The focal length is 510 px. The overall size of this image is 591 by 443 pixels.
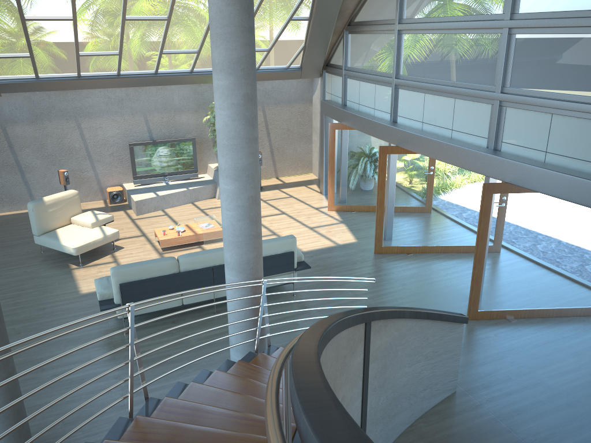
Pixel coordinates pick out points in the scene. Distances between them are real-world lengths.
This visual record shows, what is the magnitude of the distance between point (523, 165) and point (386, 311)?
10.5 ft

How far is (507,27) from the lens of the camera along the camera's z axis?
20.9 feet

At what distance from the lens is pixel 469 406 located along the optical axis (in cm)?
547

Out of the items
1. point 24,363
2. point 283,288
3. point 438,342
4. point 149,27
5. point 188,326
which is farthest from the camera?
point 149,27

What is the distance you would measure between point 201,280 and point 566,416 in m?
4.65

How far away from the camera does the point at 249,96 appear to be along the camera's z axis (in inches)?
173

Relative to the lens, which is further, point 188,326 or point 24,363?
point 188,326

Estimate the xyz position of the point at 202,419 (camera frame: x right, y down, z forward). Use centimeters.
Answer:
(-61, 130, 336)

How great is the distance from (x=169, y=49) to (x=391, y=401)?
805cm

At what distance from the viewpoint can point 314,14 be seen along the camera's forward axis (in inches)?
382

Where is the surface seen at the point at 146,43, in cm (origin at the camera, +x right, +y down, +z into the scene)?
(-281, -335, 963)

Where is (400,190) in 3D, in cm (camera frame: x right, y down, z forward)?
(182, -54, 889)

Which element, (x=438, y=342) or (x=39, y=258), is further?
(x=39, y=258)

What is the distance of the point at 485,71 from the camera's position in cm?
686

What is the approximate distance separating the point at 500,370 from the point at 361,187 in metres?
5.89

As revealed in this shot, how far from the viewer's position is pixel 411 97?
8.52 meters

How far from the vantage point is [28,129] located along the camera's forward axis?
11.3 metres

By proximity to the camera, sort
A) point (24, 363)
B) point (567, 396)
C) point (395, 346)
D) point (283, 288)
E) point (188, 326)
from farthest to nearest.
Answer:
1. point (283, 288)
2. point (188, 326)
3. point (24, 363)
4. point (567, 396)
5. point (395, 346)

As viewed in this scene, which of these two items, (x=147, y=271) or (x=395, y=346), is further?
(x=147, y=271)

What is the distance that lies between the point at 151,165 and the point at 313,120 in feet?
14.9

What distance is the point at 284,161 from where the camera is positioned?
46.5ft

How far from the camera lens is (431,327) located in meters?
5.00

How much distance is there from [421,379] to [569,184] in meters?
2.72
